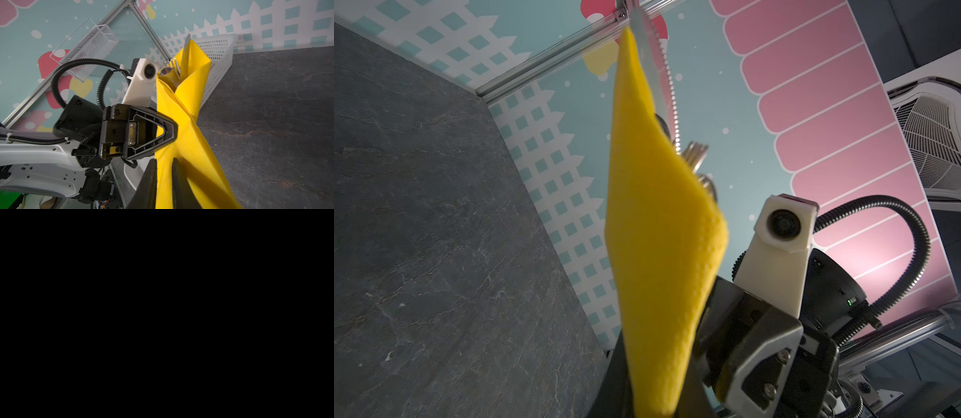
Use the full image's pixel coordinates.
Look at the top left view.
How far left or right should I steer the arm to line up with the utensils located at (186, 60)?
Right by 2.7 centimeters.
What's the left-right and up-down distance between where the gripper is pointing and the spoon located at (165, 71)?
Right by 0.3 centimeters / up by 5.3 centimeters.
From where this photo was taken, how far away is the utensils located at (186, 60)?
13.2 centimeters.
how far forward must the claw go to be level with the spoon located at (165, 71)
7.8 centimeters.
Up or down, and how much, to bring the fingers in line with the utensils located at (186, 60) in the wrist camera picture?
Up by 6.6 centimeters.
